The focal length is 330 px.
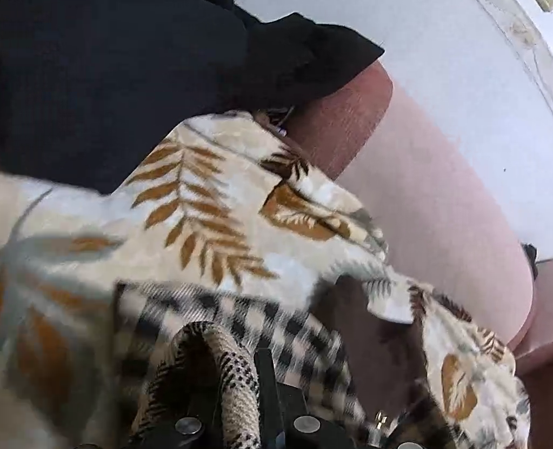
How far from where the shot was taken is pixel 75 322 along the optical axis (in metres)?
0.153

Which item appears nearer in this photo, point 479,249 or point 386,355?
point 386,355

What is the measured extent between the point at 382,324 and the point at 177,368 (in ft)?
1.048

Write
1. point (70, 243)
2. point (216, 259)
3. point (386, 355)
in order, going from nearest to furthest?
point (70, 243), point (216, 259), point (386, 355)

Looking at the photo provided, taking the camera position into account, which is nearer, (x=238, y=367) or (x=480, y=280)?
(x=238, y=367)

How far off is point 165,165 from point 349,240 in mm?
290

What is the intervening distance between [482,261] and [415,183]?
242 millimetres

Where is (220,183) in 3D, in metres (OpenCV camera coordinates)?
(-0.054, -0.041, 0.327)

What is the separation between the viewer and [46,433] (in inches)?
3.95

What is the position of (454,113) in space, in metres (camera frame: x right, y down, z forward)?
(0.412, -0.269, 0.667)

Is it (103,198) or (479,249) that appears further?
(479,249)

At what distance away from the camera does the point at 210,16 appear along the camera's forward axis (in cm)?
25.4

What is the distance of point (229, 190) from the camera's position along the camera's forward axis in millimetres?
331

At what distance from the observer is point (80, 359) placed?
142 millimetres

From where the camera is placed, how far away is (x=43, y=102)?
6.76 inches

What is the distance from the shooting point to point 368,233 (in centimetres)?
50.2

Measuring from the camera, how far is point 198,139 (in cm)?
33.6

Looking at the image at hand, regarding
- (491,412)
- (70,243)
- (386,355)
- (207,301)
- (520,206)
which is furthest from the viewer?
(520,206)

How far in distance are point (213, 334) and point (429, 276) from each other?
56.7 centimetres

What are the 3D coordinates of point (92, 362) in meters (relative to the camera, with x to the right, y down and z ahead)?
(-0.097, 0.071, 0.146)

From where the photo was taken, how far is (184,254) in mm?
244

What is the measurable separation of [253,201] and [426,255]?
0.368 m

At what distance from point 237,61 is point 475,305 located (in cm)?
64.3
